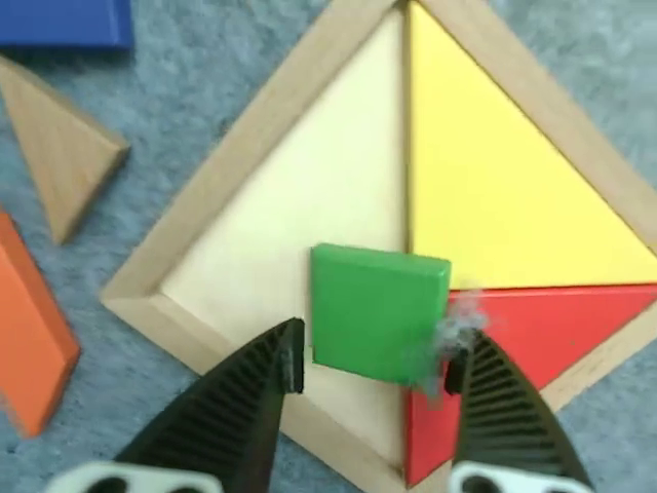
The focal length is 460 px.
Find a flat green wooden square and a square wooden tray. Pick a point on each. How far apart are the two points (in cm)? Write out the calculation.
Flat green wooden square: pixel (379, 309), depth ≈ 11.9 cm
Square wooden tray: pixel (234, 169), depth ≈ 11.4 cm
Offset in the image plane ≈ 5.0 cm
Depth offset = 11.9 - 11.4 = 0.5 cm
Distance = sqrt(offset in the image plane^2 + depth offset^2) = sqrt(5.0^2 + 0.5^2) = 5.0 cm
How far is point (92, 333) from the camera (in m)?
0.142
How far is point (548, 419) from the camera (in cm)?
8.7
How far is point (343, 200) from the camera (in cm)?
12.4
